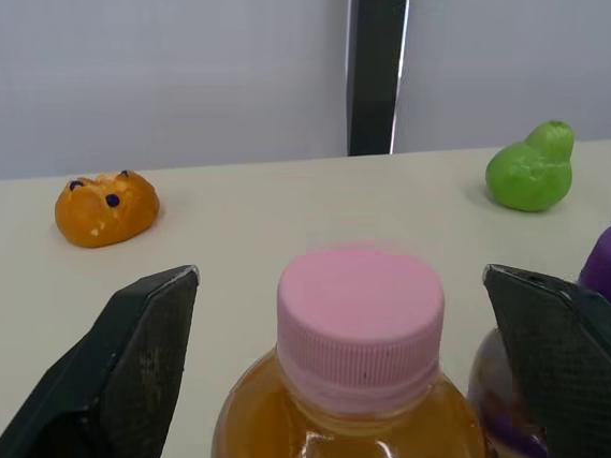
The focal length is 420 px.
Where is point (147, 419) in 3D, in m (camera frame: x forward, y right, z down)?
(0.069, -0.026, 0.032)

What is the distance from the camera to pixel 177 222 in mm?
391

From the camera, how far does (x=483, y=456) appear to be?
8.7 centimetres

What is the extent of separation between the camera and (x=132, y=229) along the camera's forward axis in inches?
14.19

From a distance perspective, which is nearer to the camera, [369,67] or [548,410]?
[548,410]

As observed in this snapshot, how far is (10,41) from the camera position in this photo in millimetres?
538

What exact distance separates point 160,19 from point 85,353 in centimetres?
59.8

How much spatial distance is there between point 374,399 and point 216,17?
60.4 centimetres

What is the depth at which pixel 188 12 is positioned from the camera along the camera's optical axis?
562mm

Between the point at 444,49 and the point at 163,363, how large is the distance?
26.49 inches

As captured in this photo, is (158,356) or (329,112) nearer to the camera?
(158,356)

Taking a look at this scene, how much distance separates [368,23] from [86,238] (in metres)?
0.475

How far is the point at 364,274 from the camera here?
8.2 cm

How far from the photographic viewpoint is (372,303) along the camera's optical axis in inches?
2.93

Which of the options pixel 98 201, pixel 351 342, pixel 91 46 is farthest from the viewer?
pixel 91 46

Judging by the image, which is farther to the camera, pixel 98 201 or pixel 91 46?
pixel 91 46

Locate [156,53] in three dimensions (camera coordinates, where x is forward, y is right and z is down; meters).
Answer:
(0.578, -0.203, -0.239)

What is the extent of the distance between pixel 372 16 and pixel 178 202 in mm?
387

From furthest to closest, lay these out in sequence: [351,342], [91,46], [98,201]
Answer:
[91,46] → [98,201] → [351,342]

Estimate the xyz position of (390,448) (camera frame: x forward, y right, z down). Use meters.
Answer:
(0.074, 0.015, 0.039)

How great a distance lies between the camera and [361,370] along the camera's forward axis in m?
0.069

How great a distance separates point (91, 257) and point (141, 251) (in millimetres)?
38

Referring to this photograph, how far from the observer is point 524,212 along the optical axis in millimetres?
409
